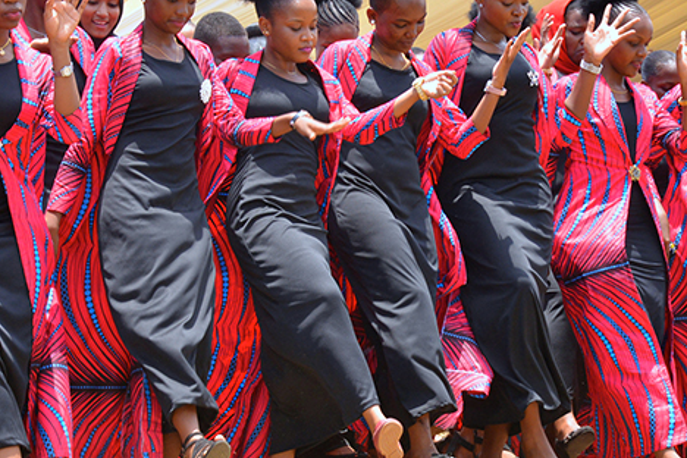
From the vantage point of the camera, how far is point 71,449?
26.1ft

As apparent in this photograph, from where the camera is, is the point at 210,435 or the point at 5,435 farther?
the point at 210,435

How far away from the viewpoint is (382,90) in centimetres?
977

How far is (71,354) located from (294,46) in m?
1.76

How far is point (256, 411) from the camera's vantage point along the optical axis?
911 centimetres

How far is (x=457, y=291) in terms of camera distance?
393 inches

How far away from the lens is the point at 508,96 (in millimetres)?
10170

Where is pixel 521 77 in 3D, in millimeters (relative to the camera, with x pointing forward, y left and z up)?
(10168, -882, 751)

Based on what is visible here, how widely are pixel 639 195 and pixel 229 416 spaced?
2983 millimetres

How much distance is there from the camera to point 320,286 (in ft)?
27.8

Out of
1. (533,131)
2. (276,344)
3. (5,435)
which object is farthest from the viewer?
(533,131)

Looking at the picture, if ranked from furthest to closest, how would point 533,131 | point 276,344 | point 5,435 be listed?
point 533,131 → point 276,344 → point 5,435

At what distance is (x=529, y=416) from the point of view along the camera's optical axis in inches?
370

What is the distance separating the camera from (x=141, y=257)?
823 cm

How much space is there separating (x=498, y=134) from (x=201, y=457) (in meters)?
3.24

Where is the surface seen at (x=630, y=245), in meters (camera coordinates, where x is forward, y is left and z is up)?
(10.85, -1.51, -0.09)

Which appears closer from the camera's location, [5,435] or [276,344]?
[5,435]

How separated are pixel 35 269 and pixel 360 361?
54.1 inches

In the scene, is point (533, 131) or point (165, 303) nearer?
point (165, 303)

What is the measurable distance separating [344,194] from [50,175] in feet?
4.51

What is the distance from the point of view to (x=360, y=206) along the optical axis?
9.23 meters

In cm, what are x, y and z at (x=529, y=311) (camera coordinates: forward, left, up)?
(957, -86, -39)

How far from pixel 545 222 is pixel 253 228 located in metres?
1.95
